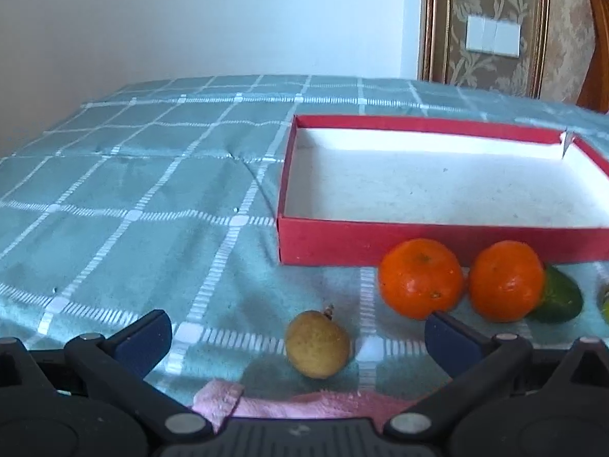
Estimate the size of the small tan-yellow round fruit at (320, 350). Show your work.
Physical span ≈ 3.0 cm
Opposite edges: (298, 314), (334, 374)
Span in the image = sqrt((334 - 298)^2 + (374 - 314)^2) = 70 px
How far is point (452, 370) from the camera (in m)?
0.11
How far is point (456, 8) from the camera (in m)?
0.76
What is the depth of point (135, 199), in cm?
29.9
